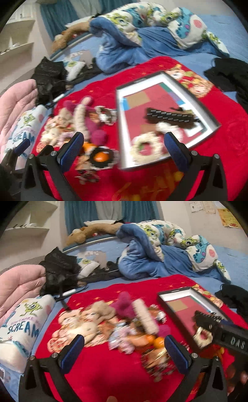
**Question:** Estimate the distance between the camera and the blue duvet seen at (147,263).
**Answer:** Estimated at 76.1 cm.

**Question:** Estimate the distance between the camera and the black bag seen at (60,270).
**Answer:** Estimated at 71.4 cm.

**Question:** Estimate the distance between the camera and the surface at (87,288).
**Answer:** Estimated at 80.0 cm.

